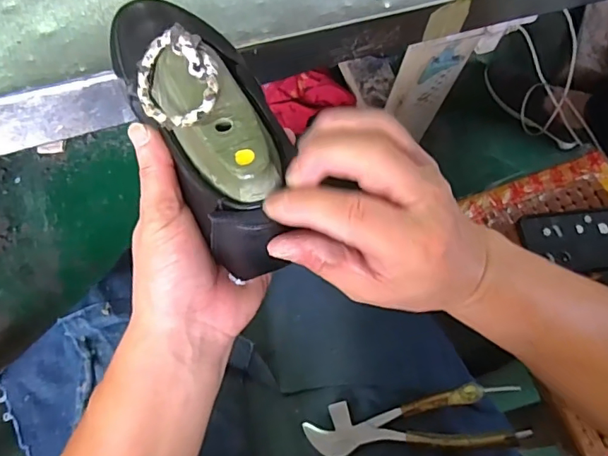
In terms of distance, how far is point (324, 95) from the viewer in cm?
118.9

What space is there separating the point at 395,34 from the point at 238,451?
42.6 cm

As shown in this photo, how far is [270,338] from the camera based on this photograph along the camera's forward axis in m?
0.590

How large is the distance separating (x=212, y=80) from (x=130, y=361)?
0.539 ft

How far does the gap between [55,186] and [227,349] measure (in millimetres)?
981

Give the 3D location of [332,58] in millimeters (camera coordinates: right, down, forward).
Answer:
(28, -165, 476)

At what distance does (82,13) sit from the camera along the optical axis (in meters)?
0.439

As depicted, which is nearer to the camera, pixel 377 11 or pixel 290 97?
pixel 377 11

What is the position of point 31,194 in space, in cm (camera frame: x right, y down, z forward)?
(-60.6, -7.8, 113.1)

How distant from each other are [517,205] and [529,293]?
40.7 cm

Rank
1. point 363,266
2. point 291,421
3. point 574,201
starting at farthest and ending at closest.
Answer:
point 574,201
point 291,421
point 363,266

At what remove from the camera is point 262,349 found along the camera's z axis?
0.589m

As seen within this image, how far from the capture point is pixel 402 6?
1.482 ft

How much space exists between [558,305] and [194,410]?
22.2 cm

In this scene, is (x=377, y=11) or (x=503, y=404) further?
(x=503, y=404)

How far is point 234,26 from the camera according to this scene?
17.42 inches

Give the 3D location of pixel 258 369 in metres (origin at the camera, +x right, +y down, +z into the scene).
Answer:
(-0.049, 0.149, 0.563)

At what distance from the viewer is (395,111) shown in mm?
960

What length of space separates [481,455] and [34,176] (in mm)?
1066

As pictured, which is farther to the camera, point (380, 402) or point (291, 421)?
point (291, 421)

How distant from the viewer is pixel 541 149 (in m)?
1.284

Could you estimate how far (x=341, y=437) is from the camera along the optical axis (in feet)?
1.626

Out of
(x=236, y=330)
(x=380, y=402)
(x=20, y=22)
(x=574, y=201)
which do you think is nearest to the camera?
(x=236, y=330)
